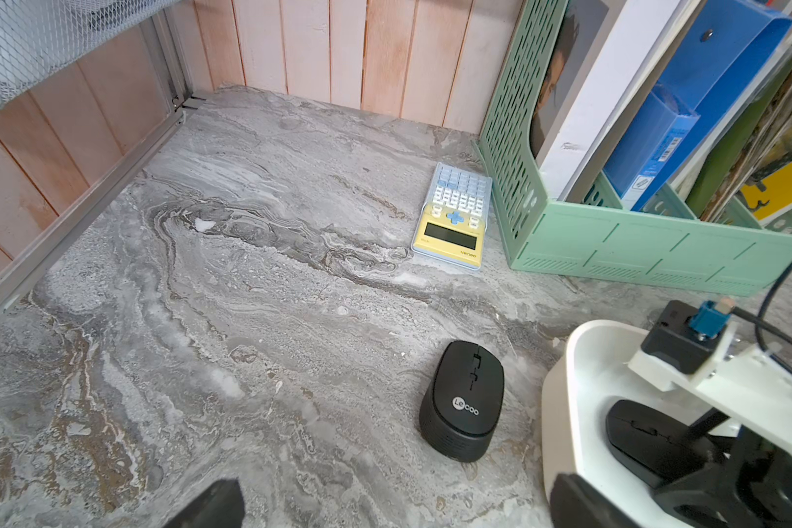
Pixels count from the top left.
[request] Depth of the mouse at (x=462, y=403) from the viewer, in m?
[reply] 0.244 meters
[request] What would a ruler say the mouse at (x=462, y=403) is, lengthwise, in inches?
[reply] 3.5 inches
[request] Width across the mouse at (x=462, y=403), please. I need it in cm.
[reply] 5.5 centimeters
